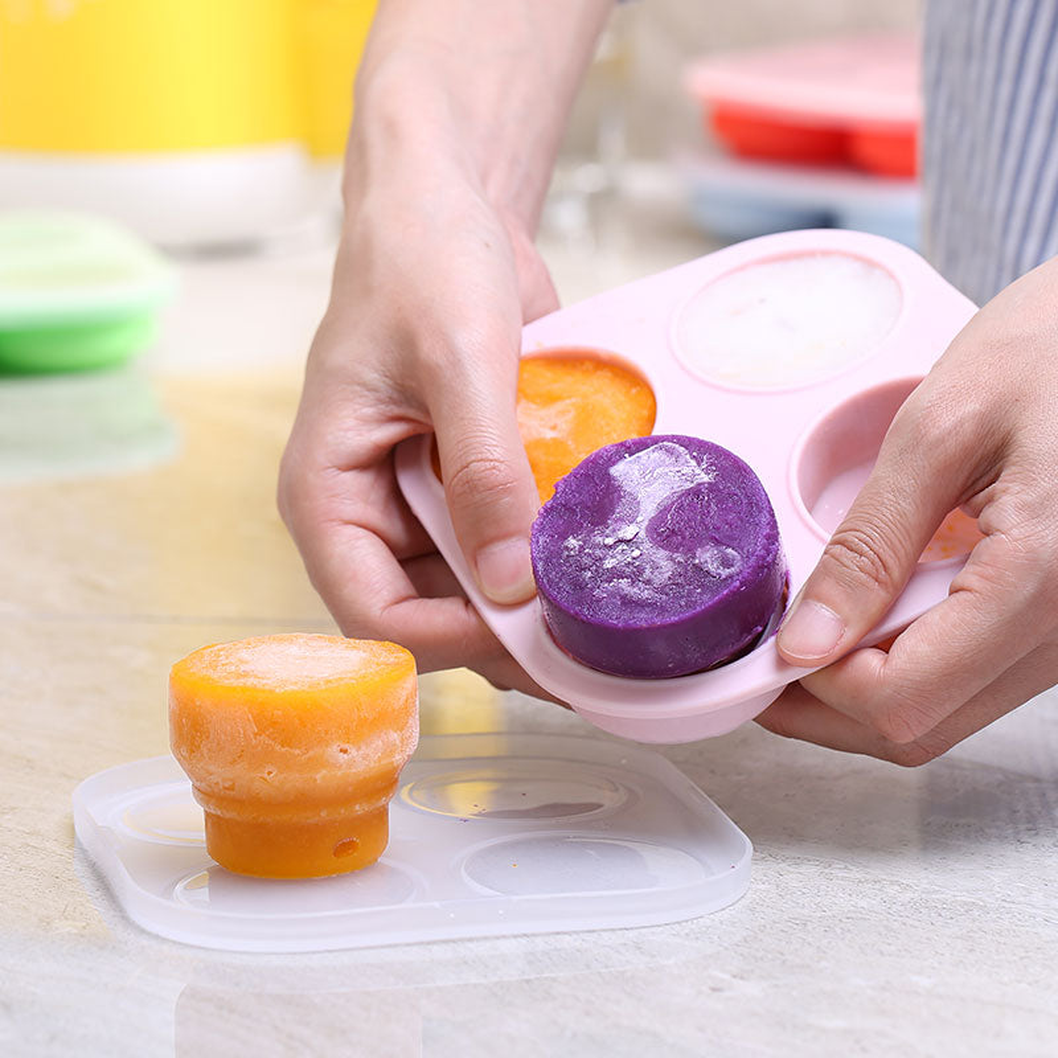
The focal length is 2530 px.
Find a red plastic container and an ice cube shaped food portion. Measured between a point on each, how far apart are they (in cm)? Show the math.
Red plastic container: at (816, 102), depth ≈ 128.7 cm
Ice cube shaped food portion: at (659, 557), depth ≈ 60.0 cm
Offset in the image plane ≈ 25.2 cm
Depth offset = 128.7 - 60.0 = 68.7 cm
Distance = √(offset in the image plane² + depth offset²) = √(25.2² + 68.7²) = 73.2 cm
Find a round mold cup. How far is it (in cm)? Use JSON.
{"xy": [787, 322], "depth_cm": 69.9}
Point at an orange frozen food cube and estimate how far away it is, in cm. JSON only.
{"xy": [294, 747], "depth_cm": 57.8}
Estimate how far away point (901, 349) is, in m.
0.674
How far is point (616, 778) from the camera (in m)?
0.665
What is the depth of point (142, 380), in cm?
115.7
